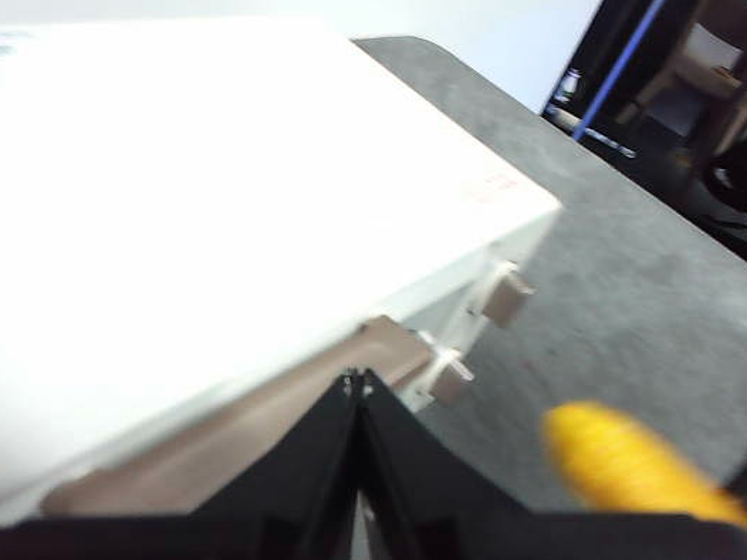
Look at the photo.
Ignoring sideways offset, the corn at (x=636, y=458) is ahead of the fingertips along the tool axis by 9 centimetres.
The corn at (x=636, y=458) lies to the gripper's right.
